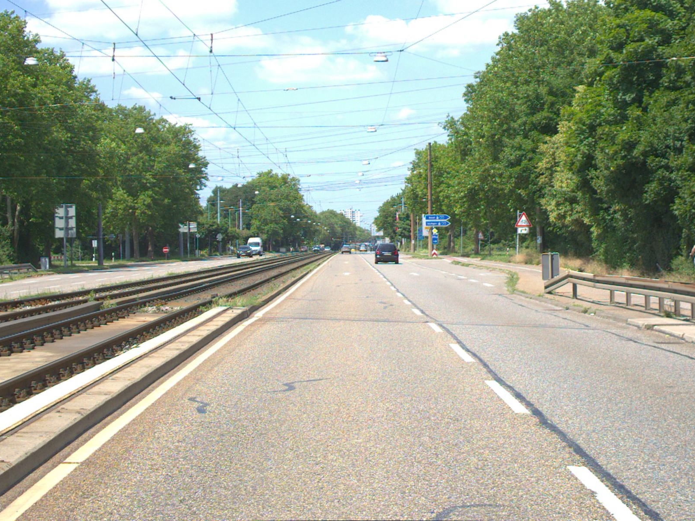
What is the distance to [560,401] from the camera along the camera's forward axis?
44.7ft

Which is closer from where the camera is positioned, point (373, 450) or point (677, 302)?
point (373, 450)

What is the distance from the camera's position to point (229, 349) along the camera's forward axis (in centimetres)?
1924

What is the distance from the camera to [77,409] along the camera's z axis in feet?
38.2

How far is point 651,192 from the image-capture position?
46.6m

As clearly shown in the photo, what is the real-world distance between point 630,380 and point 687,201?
27.8 meters

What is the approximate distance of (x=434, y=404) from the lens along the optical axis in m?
13.3

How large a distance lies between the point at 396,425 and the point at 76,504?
3.85 meters

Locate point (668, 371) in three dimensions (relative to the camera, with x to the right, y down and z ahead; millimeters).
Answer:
(3582, 1229, 16571)

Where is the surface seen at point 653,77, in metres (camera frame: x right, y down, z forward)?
(11.34, -6.72, 55.10)

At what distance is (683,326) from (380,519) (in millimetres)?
16573

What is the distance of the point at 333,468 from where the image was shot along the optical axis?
9.54 m

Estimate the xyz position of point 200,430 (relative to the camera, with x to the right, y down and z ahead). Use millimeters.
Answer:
(-1129, 1291, 11406)

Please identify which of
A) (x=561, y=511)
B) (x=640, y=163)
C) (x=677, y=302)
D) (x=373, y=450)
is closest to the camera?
(x=561, y=511)

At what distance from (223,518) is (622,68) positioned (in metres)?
45.3

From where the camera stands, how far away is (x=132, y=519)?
7.97m

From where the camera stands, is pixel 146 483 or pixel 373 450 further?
pixel 373 450

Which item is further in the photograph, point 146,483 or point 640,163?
point 640,163

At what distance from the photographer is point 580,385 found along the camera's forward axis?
15.0 metres

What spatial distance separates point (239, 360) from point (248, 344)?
2.43 meters

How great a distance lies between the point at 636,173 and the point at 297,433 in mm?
36515

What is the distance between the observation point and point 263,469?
9.59 meters

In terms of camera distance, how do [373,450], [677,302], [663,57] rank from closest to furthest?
1. [373,450]
2. [677,302]
3. [663,57]
